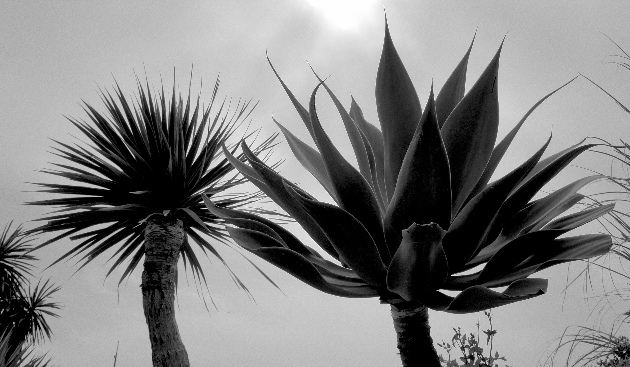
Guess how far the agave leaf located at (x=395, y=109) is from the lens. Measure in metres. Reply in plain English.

Depth: 1.34m.

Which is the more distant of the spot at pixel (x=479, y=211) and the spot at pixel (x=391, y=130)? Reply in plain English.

The spot at pixel (x=391, y=130) is further.

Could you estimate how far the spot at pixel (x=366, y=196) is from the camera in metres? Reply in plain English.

It's roughly 1.22m from the lens.

